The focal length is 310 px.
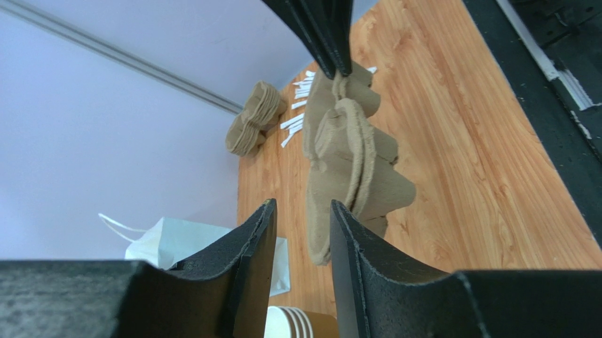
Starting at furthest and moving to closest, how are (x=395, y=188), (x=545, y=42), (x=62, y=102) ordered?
(x=62, y=102) → (x=545, y=42) → (x=395, y=188)

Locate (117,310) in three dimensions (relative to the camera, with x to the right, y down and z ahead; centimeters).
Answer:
(-1.9, 1.4, 3.0)

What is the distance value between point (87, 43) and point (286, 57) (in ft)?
1.674

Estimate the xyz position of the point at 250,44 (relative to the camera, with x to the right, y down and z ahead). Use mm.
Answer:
(-150, -347, 830)

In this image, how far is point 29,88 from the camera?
649mm

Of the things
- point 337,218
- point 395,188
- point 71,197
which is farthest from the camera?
point 71,197

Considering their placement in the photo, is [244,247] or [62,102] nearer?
[244,247]

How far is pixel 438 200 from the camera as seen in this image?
1.458ft

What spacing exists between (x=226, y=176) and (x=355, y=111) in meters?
0.761

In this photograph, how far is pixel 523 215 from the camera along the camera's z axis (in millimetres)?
360

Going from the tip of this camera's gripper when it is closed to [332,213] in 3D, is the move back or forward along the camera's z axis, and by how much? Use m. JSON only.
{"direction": "back", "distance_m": 0.020}

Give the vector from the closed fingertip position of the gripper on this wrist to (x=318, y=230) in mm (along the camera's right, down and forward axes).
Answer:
(10, 23, 72)

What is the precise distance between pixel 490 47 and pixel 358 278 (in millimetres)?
517

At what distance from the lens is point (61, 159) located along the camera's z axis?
637 mm

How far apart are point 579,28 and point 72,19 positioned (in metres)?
0.988

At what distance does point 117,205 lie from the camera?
26.49 inches

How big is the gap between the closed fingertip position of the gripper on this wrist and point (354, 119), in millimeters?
78

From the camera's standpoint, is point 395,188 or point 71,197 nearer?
point 395,188

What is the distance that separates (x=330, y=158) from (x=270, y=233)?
139mm

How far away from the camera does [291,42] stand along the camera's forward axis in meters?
0.831

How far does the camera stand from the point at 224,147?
0.949 meters

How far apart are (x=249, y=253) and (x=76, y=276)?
5.4cm

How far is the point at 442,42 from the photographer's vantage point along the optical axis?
0.519m

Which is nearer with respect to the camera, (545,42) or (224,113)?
(545,42)

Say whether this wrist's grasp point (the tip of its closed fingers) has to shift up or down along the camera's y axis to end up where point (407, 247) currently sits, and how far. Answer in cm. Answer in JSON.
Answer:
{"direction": "down", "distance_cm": 9.5}

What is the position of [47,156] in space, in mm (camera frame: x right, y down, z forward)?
(-531, -33, 623)

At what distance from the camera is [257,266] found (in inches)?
3.12
